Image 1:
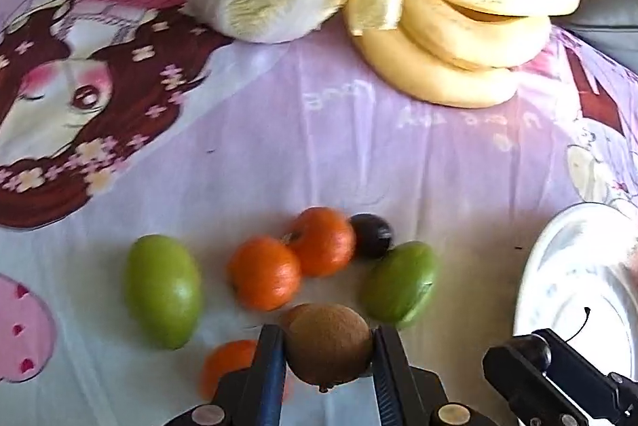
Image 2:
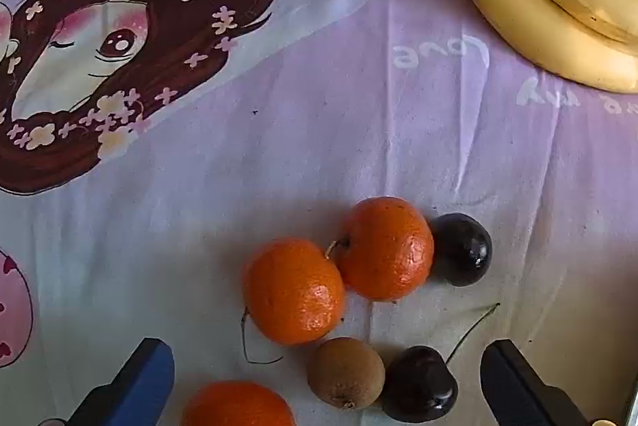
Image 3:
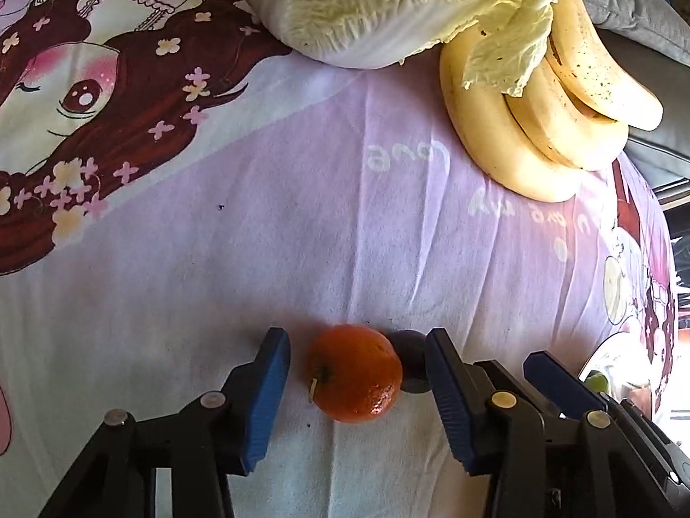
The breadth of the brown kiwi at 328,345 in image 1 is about 1.0 in.
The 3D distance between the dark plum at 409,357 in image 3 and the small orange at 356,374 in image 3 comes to 1.2 in.
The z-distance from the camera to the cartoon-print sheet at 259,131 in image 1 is 9.7 in.
